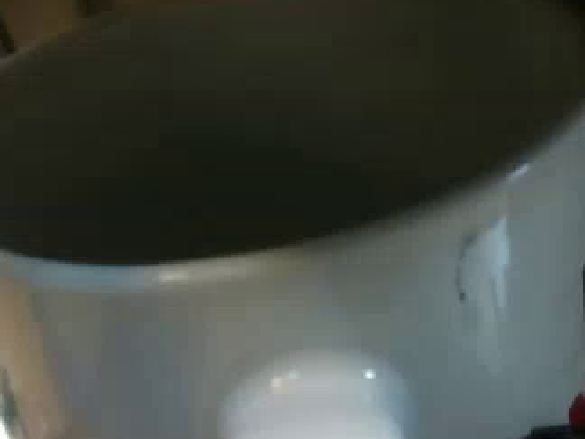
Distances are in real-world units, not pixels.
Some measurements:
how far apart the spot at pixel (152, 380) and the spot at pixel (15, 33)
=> It's about 12.1 cm.
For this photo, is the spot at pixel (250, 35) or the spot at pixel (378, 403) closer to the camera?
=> The spot at pixel (378, 403), I think.
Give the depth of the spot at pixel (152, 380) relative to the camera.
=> The depth is 9.4 cm.
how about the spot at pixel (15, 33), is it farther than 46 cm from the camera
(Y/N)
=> N
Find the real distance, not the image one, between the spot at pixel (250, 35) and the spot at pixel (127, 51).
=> It comes to 1.9 cm.
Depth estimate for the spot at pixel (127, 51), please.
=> Estimated at 17.1 cm.
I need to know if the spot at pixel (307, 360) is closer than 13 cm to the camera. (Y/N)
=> Y
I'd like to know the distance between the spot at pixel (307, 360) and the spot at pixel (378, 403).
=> About 0.7 cm.
